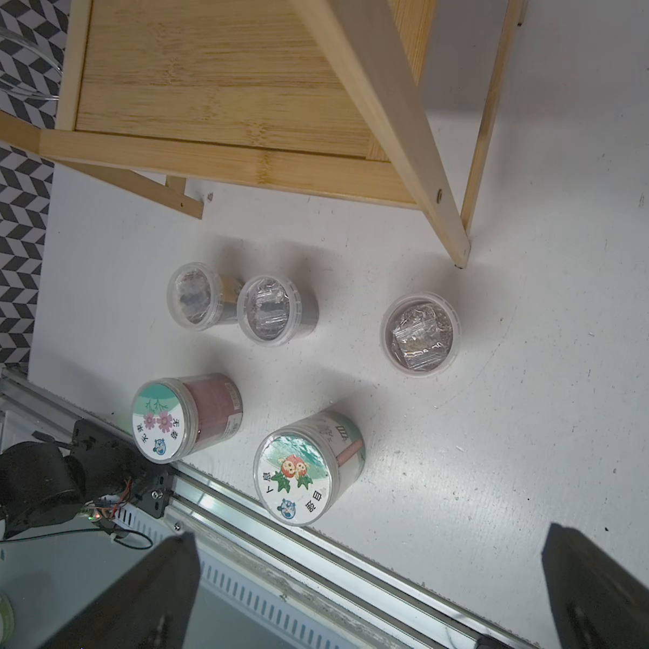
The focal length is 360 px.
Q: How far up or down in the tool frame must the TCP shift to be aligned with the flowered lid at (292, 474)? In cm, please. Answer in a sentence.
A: Move 15.7 centimetres down.
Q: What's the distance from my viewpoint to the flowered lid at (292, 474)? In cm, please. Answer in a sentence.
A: That's 32.4 centimetres.
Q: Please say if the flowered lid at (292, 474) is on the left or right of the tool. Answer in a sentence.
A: For the flowered lid at (292, 474), it's left.
